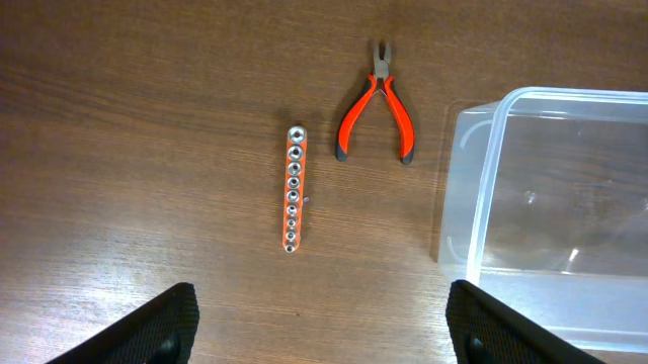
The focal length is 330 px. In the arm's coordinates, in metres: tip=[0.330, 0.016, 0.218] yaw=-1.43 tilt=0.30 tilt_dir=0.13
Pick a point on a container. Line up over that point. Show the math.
Container: at (545, 223)
Where the gripper would land: (323, 181)
Gap right in the image ~ 0.226 m
Gap up in the image ~ -0.043 m
Image right, in the arm's axes = (cos(yaw), sin(yaw)) = (cos(-1.43), sin(-1.43)) = (0.140, -0.990)
Image up, in the arm's axes = (-sin(yaw), cos(yaw)) = (0.990, 0.140)
Move = gap right * image right + gap up * image up = 0.226 * (0.140, -0.990) + (-0.043) * (0.990, 0.140) = (-0.011, -0.230) m
Goal = tip + move = (0.330, 0.016) + (-0.011, -0.230) = (0.319, -0.214) m
Distance to move = sqrt((-0.011)**2 + (-0.230)**2) = 0.230 m
Lined up already (within 0.02 m)? 0.230 >= 0.02, so no
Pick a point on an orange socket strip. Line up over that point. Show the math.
Orange socket strip: at (296, 147)
Where the gripper would land: (323, 181)
Gap right in the image ~ -0.025 m
Gap up in the image ~ 0.034 m
Image right, in the arm's axes = (cos(yaw), sin(yaw)) = (cos(-1.43), sin(-1.43)) = (0.140, -0.990)
Image up, in the arm's axes = (-sin(yaw), cos(yaw)) = (0.990, 0.140)
Move = gap right * image right + gap up * image up = -0.025 * (0.140, -0.990) + 0.034 * (0.990, 0.140) = (0.030, 0.030) m
Goal = tip + move = (0.330, 0.016) + (0.030, 0.030) = (0.360, 0.046) m
Distance to move = sqrt(0.030**2 + 0.030**2) = 0.042 m
Lined up already (within 0.02 m)? 0.042 >= 0.02, so no
